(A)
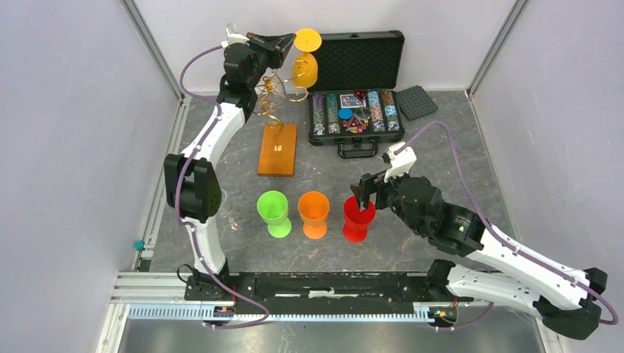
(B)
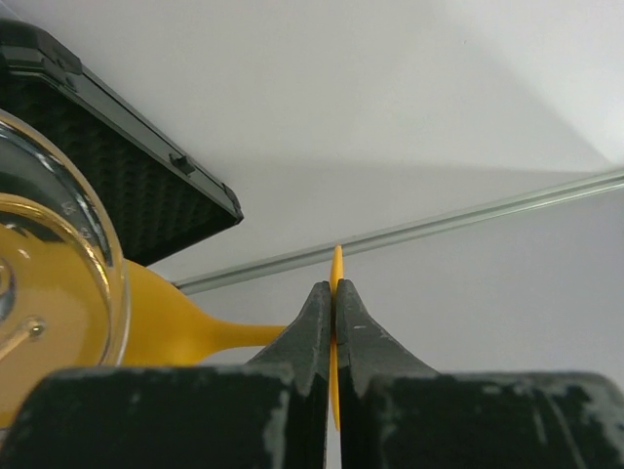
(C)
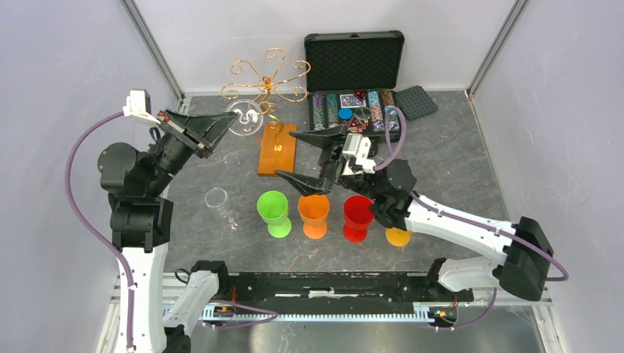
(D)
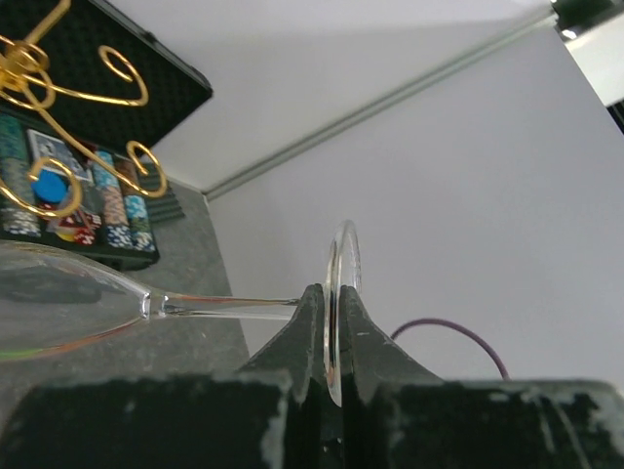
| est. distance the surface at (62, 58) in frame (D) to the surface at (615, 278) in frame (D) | 100 centimeters. |
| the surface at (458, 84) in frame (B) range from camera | 42 centimeters. |
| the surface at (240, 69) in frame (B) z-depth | 35 centimeters. |
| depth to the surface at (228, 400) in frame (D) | 3 centimeters. |
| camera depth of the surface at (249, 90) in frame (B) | 37 centimeters. |
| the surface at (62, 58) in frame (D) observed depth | 61 centimeters. |
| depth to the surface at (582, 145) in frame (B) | 62 centimeters. |
